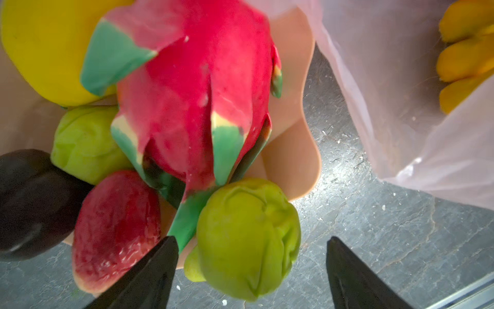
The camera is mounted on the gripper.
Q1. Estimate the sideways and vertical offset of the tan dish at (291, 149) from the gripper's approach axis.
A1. Right 3.4 cm and up 2.6 cm

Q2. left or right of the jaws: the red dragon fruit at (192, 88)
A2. Left

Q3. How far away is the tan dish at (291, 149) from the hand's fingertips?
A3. ~7.4 cm

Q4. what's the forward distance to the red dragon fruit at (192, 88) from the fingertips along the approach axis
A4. ~1.5 cm

